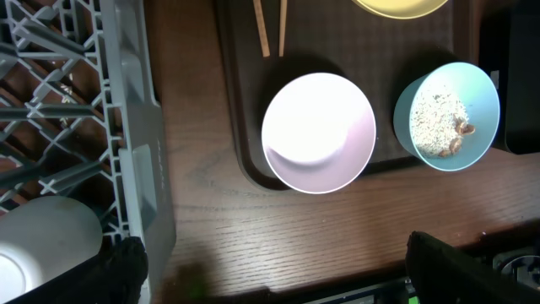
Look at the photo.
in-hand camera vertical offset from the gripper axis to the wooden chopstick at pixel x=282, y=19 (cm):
up: 7
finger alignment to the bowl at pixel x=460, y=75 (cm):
right: 22, then up: 1
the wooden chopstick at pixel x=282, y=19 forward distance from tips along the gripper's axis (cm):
26
